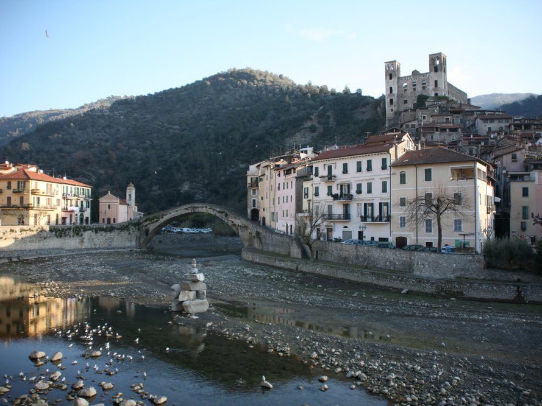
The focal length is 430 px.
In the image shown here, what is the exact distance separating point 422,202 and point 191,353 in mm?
25423

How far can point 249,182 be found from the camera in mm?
67507

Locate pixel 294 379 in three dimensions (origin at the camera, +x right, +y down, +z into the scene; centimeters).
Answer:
(82, 604, 1479)

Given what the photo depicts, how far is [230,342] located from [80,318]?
9.37 metres

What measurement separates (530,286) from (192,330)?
64.6 feet

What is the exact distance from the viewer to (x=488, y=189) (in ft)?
126

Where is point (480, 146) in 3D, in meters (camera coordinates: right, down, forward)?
(28.22, -7.65, 57.66)

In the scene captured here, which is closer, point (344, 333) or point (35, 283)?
point (344, 333)

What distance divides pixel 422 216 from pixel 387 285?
864 cm

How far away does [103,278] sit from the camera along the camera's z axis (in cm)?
3799

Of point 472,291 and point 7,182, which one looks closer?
point 472,291

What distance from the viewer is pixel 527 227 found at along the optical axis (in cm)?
3923

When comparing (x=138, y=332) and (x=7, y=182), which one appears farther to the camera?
(x=7, y=182)

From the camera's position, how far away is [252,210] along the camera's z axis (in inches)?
2650

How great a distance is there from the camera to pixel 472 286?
26475 mm

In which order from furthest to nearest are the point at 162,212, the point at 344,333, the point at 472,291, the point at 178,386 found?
the point at 162,212, the point at 472,291, the point at 344,333, the point at 178,386

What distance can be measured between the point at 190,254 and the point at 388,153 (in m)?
33.5

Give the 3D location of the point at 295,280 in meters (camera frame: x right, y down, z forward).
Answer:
(2.05, 6.36, 35.27)

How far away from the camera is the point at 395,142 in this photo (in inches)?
1646

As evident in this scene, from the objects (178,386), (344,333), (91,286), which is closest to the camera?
(178,386)

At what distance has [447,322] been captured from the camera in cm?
2180

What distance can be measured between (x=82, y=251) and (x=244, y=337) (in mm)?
47118

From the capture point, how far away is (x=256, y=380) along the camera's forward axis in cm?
1483
